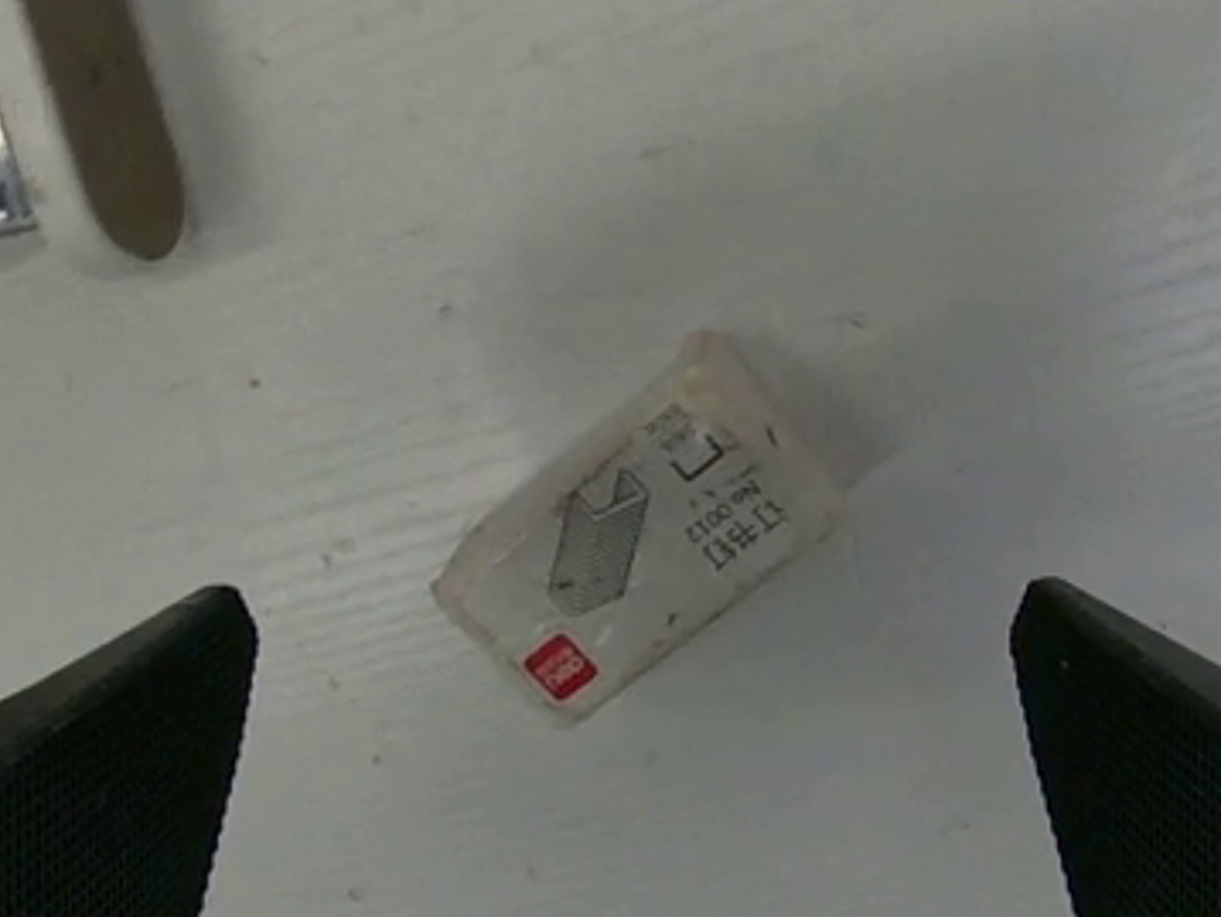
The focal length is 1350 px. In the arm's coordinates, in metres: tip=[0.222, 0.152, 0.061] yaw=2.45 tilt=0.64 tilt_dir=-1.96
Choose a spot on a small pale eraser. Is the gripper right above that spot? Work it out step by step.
Small pale eraser: at (694, 495)
Going straight down, the gripper lands at: (698, 489)
Gap right in the image ≈ -0.001 m
Gap up in the image ≈ -0.001 m
Image right, in the arm's axes = (cos(yaw), sin(yaw)) = (cos(2.45), sin(2.45)) = (-0.770, 0.638)
Image up, in the arm's axes = (-sin(yaw), cos(yaw)) = (-0.638, -0.770)
Move = gap right * image right + gap up * image up = -0.001 * (-0.770, 0.638) + (-0.001) * (-0.638, -0.770) = (0.001, 0.000) m
New position = tip + move = (0.222, 0.152) + (0.001, 0.000) = (0.223, 0.152) m
Distance to move = sqrt(0.001^2 + 0.000^2) = 0.001 m
Lined up (within 0.02 m)? 0.001 < 0.02, so yes
